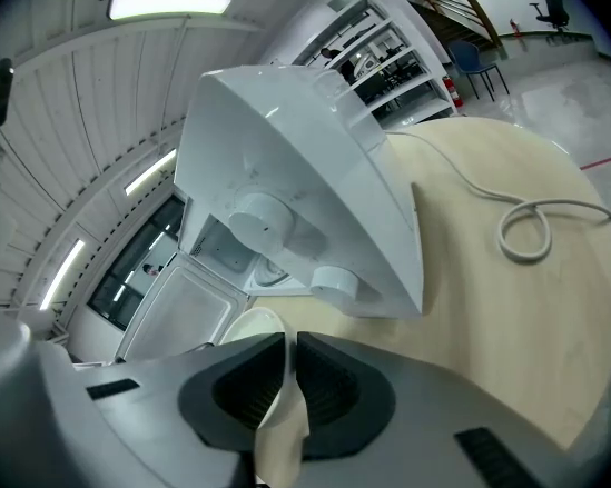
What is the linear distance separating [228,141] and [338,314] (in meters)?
0.254

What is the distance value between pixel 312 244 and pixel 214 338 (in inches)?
17.21

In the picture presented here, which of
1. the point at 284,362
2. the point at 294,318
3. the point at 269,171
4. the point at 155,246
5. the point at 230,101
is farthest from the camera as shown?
the point at 155,246

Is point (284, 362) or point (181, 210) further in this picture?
point (181, 210)

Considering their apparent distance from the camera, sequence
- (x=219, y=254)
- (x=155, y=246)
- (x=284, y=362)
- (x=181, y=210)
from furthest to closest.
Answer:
(x=181, y=210)
(x=155, y=246)
(x=219, y=254)
(x=284, y=362)

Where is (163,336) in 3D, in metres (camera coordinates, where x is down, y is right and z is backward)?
(0.223, -0.342, -0.294)

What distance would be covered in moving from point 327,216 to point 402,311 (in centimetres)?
14.0

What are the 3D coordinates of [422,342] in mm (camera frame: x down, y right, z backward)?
(104, 126, -145)

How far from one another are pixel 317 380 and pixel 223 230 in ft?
1.533

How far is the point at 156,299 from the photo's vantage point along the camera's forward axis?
0.304 metres

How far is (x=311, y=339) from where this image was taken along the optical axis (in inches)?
3.68

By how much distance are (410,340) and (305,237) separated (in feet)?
0.551

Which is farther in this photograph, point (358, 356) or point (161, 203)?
point (161, 203)

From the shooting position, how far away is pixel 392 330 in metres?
0.177

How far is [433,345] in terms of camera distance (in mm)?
135

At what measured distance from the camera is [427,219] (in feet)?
0.762

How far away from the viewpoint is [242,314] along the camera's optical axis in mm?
434

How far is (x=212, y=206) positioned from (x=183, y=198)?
16.567 feet

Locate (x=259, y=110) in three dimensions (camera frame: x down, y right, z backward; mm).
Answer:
(-52, -17, -54)

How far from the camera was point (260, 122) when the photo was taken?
0.057 meters

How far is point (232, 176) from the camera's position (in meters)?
0.083

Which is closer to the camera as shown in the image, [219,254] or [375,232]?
[375,232]

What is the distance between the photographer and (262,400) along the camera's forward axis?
2.82 inches
